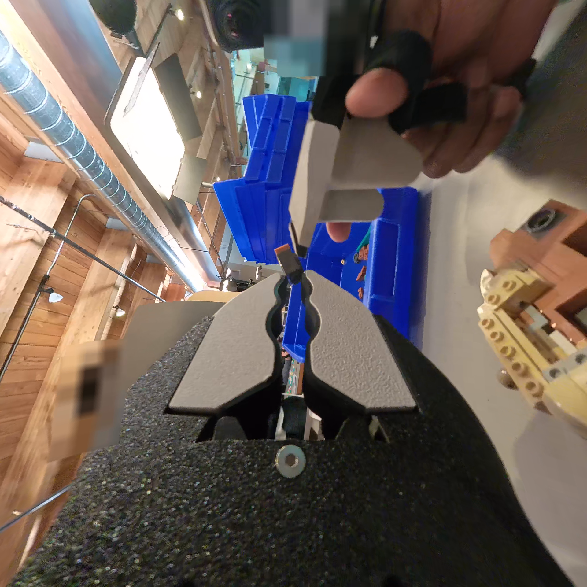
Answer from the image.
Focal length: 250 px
[request] Which sits closer to the camera, point (x=330, y=368) or point (x=33, y=504), in this frame?
[reply] Point (x=330, y=368) is closer.
[request] Which sits closer to the camera, point (x=263, y=225) or point (x=230, y=404), in this frame?
[reply] Point (x=230, y=404) is closer.
[request] Which sits closer to the camera, point (x=94, y=281) or point (x=572, y=379), in this frame?
[reply] Point (x=572, y=379) is closer.
[request] From where this photo was taken, how far away is point (x=369, y=379), in cm?
[reply] Around 7.1cm.
[request] Point (x=94, y=281) to point (x=230, y=404), how far, in cm?
[reply] It's about 414.4cm.
